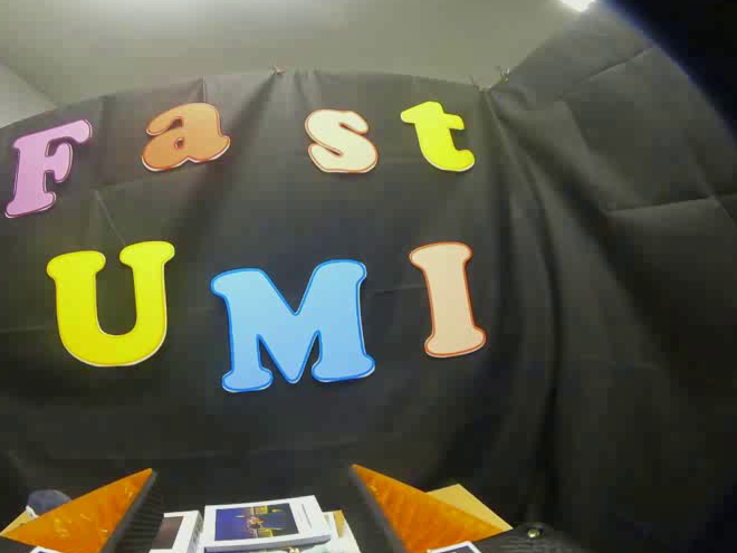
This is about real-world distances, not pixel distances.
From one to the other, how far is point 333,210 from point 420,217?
23.5 centimetres

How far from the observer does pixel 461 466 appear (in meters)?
0.857

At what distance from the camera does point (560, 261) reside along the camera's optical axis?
101.7 centimetres

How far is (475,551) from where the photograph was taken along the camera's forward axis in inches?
2.68

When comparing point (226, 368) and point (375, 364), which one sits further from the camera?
point (375, 364)

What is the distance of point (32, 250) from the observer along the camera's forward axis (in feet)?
2.262

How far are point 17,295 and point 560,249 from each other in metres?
1.572

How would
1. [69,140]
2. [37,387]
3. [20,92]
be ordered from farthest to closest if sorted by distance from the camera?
[20,92] > [69,140] > [37,387]

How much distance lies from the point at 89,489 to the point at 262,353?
0.655m

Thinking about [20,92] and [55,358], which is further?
[20,92]

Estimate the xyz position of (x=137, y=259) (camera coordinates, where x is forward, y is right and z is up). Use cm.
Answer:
(76.5, -54.9, 6.4)

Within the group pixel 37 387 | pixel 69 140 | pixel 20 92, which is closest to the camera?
pixel 37 387

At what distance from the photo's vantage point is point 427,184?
39.86 inches

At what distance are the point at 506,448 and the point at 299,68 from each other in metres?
1.464

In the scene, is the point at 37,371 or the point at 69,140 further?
the point at 69,140

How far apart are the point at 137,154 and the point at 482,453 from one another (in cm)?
134.9

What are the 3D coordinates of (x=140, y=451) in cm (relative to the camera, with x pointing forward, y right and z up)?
(65.7, -52.8, -48.3)

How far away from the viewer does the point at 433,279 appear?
3.082ft

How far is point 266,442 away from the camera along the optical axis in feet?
2.448

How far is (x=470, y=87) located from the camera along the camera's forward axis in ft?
3.948

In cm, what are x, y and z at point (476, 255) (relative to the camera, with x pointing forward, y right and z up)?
(99.6, 30.4, 7.4)

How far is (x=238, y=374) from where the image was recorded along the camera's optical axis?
0.766 m

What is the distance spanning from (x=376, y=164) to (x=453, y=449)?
2.923 feet
